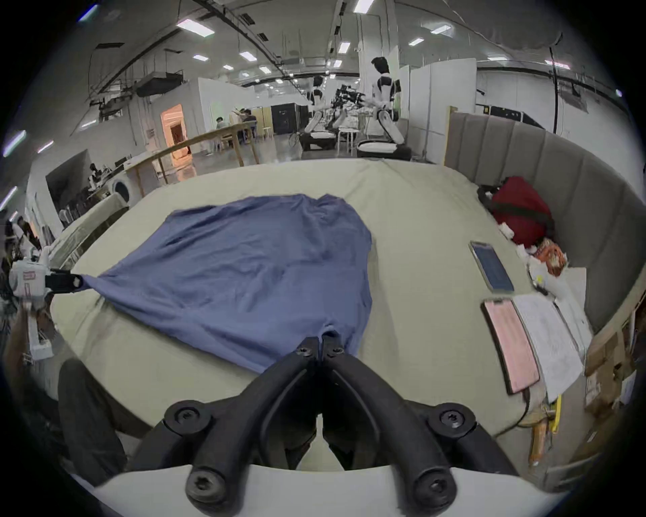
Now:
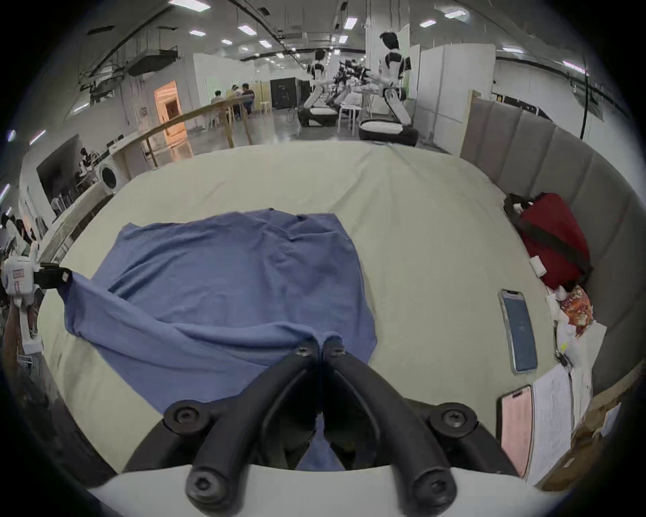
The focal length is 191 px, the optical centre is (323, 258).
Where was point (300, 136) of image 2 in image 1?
[303, 158]
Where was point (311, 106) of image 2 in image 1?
[311, 131]
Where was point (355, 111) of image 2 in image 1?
[353, 134]
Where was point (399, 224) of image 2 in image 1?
[390, 207]
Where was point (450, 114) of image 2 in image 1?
[437, 129]
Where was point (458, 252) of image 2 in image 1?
[435, 222]
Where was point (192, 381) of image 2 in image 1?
[252, 289]
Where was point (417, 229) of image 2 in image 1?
[403, 210]
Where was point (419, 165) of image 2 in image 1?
[407, 173]
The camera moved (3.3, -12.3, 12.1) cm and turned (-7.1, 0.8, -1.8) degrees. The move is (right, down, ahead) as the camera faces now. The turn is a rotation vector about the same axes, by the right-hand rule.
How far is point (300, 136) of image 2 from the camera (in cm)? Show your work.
Match in image 1: (303, 158)
Lens distortion: too large to triangulate
Estimated depth ≈ 259.4 cm
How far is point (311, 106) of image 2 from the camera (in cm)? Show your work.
Match in image 1: (311, 131)
Lens distortion: too large to triangulate
Estimated depth ≈ 273.7 cm
